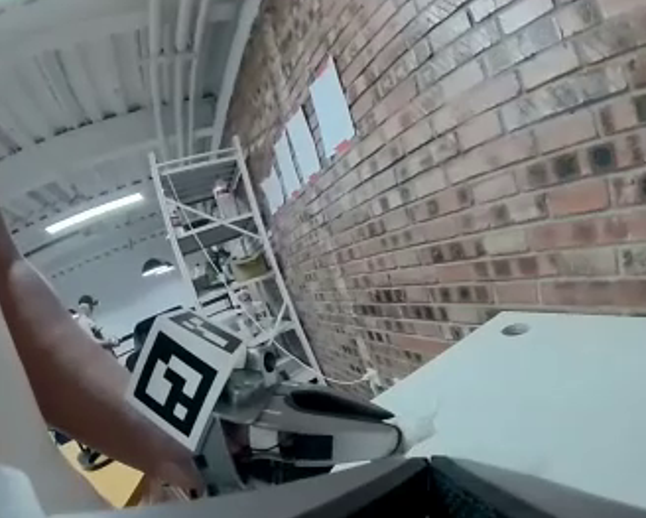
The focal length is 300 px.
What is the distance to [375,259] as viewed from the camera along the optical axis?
1.07 metres

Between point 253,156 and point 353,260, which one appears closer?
point 353,260

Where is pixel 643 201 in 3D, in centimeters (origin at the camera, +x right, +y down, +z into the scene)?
(47.6, -12.0, 29.2)

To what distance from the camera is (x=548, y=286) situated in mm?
483

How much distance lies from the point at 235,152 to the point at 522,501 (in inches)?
97.59

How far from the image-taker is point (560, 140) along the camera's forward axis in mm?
405

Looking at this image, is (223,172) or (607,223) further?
(223,172)

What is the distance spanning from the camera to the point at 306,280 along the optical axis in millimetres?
1871

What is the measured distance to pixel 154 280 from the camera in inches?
186.60

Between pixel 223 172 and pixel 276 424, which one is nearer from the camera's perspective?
pixel 276 424

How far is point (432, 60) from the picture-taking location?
2.040ft

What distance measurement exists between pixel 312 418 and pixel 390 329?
978mm

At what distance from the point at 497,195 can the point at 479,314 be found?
31.3cm

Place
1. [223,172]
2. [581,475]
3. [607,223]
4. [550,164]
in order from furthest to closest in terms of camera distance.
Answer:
[223,172]
[550,164]
[607,223]
[581,475]

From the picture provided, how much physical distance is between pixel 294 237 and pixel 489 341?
1443 millimetres

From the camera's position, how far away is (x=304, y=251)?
5.667 feet

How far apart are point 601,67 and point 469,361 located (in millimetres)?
551

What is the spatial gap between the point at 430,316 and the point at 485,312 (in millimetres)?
230

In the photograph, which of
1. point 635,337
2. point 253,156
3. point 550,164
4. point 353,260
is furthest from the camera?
point 253,156

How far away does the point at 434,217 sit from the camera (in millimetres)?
751

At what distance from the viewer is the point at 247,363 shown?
233mm

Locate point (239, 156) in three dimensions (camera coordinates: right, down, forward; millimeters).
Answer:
(-622, -740, 2260)

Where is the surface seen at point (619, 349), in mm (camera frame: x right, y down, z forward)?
(414, 117, 270)
